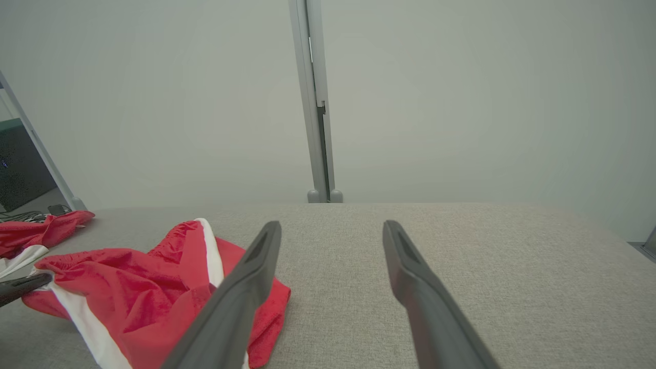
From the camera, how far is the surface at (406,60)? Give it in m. 0.590 meters
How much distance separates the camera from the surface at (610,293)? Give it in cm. 24.1 centimeters
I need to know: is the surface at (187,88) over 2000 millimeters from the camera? no
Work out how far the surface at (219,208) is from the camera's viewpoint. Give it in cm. 49.8 centimeters
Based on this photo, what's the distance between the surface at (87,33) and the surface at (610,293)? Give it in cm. 118.3 centimeters
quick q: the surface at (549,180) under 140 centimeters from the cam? yes
